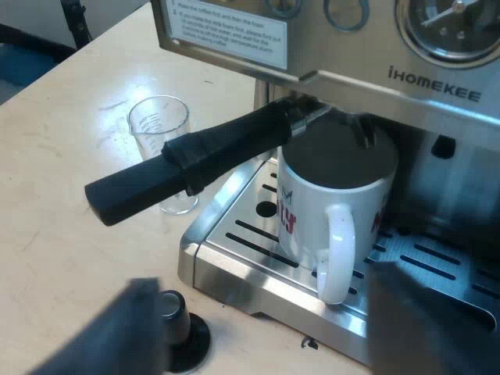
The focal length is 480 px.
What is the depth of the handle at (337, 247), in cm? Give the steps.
Physical size ≈ 6.6 cm
Edges: (330, 303), (343, 204)
Apparent size = √((343 − 330)² + (303 − 204)²) = 100 px
Distance from the camera = focal length × physical size / apparent size = 480 × 6.6 / 100 = 31.7 cm
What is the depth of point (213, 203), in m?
0.419
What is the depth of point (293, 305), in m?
0.355
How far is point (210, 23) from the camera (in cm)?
24.0
